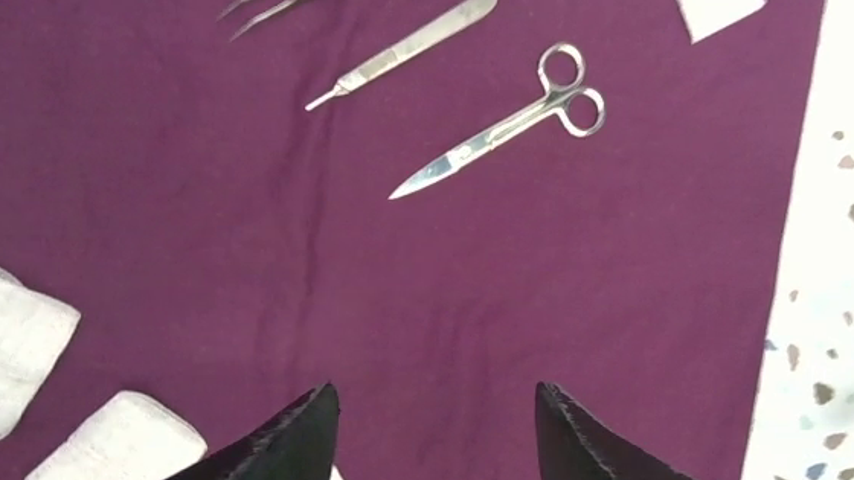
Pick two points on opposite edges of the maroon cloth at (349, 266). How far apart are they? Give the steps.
True size ≈ 42.7 cm
Edge pixels: (3, 266), (773, 266)
Size in pixels = 773 − 3 = 770 px
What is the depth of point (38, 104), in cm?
25.8
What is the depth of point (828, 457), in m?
0.42
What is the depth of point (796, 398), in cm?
40.9
